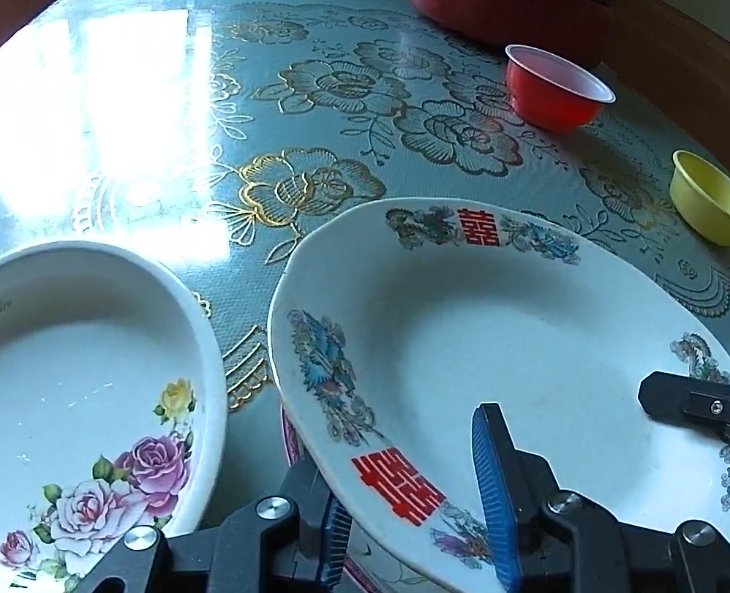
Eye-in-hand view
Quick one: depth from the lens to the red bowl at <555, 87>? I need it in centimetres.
Close to 33.2 centimetres.

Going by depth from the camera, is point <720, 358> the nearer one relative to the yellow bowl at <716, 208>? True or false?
true

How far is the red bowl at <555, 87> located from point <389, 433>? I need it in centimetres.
Best guess: 34.2 centimetres.

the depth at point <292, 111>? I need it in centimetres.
31.5 centimetres from the camera.

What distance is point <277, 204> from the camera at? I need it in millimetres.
Around 246 millimetres.

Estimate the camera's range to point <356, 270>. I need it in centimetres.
I'd say 15.9 centimetres.

